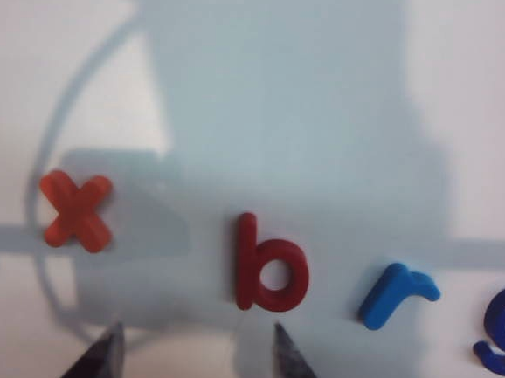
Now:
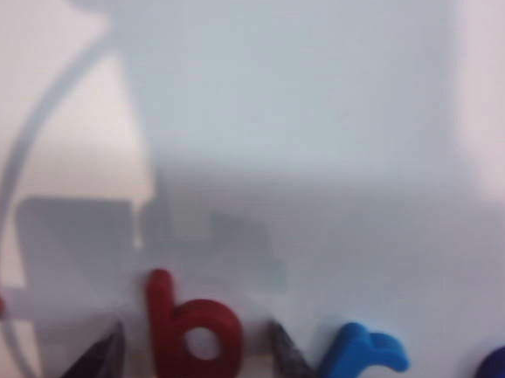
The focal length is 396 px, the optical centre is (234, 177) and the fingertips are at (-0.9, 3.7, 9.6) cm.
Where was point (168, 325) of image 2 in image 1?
[251, 257]
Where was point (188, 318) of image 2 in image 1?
[267, 253]
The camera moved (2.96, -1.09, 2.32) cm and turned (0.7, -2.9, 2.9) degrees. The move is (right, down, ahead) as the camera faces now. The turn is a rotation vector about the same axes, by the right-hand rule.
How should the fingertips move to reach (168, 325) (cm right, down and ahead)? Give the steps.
Match in image 1: (251, 257)
Lens distortion: small
Without the rotation = (251, 257) rotated by (-0.7, 2.9, -2.9) degrees = (275, 261)
Parallax in x = 275 - 168 = 107 px
Pixels from centre = 275 - 234 = 41 px
Depth = (focal length * move right - pixels from centre * move ahead) / parallax = (396 * 2.96 - 41 * 2.32) / 107 = (1172.16 - 95.12) / 107 = 1077.04 / 107 = 10.1 cm
Right of the camera = (x - centre x) * depth / focal length = (168 - 234) * 10.1 / 396 = -1.7 cm
Down from the camera = (y - centre y) * depth / focal length = (325 - 177) * 10.1 / 396 = 3.8 cm
From the fingertips = (right, down, depth) - fingertips = (-1.7, 3.8, 10.1) - (-0.9, 3.7, 9.6) = (-0.8, 0.1, 0.5) cm
Between the fingers? yes
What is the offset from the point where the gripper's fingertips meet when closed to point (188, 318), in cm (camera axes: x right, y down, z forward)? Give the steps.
Match in image 1: (267, 253)
Lens distortion: small
Without the rotation = (267, 253) rotated by (-0.7, 2.9, -2.9) degrees = (291, 256)
Parallax in x = 291 - 188 = 103 px
Pixels from centre = 291 - 234 = 57 px
Depth = (focal length * move right - pixels from centre * move ahead) / parallax = (396 * 2.96 - 57 * 2.32) / 103 = (1172.16 - 132.24) / 103 = 1039.92 / 103 = 10.1 cm
Right of the camera = (x - centre x) * depth / focal length = (188 - 234) * 10.1 / 396 = -1.2 cm
Down from the camera = (y - centre y) * depth / focal length = (318 - 177) * 10.1 / 396 = 3.6 cm
From the fingertips = (right, down, depth) - fingertips = (-1.2, 3.6, 10.1) - (-0.9, 3.7, 9.6) = (-0.3, -0.1, 0.5) cm
Between the fingers? maybe
